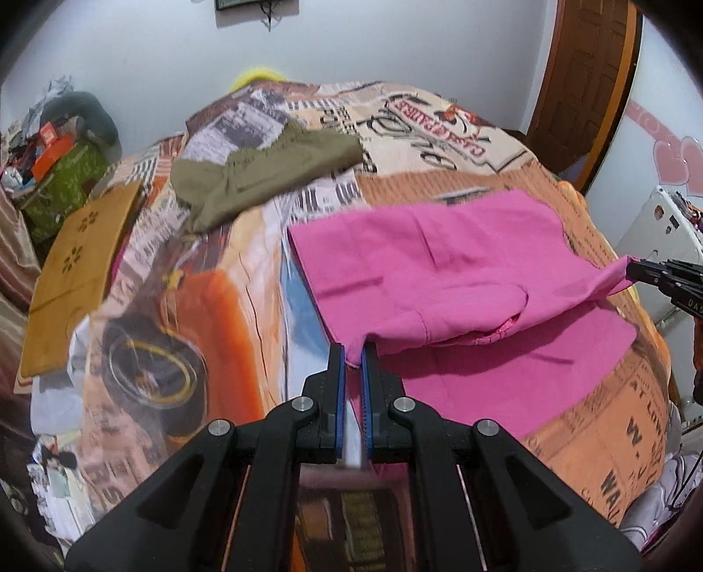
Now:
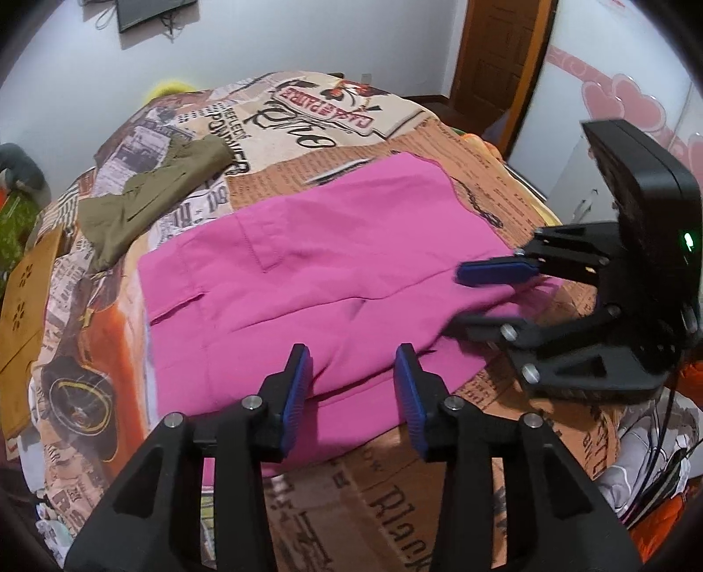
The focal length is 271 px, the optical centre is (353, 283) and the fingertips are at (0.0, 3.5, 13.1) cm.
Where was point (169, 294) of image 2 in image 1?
[340, 270]
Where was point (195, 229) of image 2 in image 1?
[355, 214]
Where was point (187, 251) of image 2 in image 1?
[357, 232]
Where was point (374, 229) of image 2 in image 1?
[512, 252]
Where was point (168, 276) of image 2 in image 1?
[336, 252]
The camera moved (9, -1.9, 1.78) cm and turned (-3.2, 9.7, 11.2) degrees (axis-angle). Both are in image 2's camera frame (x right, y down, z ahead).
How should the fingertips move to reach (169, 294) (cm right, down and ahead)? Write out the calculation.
Match in image 1: (340, 270)
Lens distortion: too large to triangulate
Depth ≈ 16.2 cm
Right of the camera ≈ -13.2 cm
Down from the camera ≈ 0.8 cm
Offset = (right, down, depth) - fingertips = (-13.2, 0.8, 16.2) - (0.0, 3.5, 13.1) = (-13.2, -2.7, 3.1) cm
Between the fingers? no
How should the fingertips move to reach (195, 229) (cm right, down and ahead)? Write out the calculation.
Match in image 1: (355, 214)
Lens distortion: too large to triangulate
Depth ≈ 19.0 cm
Right of the camera ≈ -12.8 cm
Down from the camera ≈ -4.3 cm
Offset = (right, down, depth) - fingertips = (-12.8, -4.3, 19.0) - (0.0, 3.5, 13.1) = (-12.8, -7.8, 5.9) cm
Between the fingers? no
